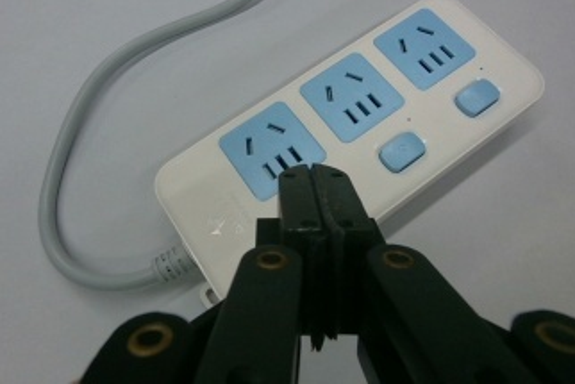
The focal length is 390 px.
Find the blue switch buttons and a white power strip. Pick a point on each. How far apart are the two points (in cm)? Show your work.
Blue switch buttons: pixel (402, 150), depth ~ 15.6 cm
White power strip: pixel (365, 124), depth ~ 16.3 cm
Offset in the image plane ~ 1.8 cm
Depth offset = 16.3 - 15.6 = 0.7 cm
Distance = sqrt(offset in the image plane**2 + depth offset**2) = sqrt(1.8**2 + 0.7**2) = 1.9 cm
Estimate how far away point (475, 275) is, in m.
0.168
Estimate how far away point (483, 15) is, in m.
0.219
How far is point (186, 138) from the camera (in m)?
0.200
